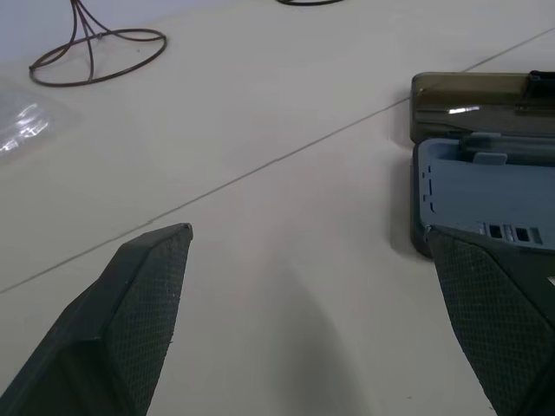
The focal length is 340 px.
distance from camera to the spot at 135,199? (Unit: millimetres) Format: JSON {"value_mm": 202}
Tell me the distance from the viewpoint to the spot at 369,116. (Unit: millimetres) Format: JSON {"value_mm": 234}
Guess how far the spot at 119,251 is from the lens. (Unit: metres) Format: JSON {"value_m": 0.074}
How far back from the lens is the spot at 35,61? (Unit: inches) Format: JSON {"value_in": 15.1}
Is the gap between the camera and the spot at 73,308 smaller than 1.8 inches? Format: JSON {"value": false}
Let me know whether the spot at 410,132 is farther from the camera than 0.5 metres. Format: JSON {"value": false}
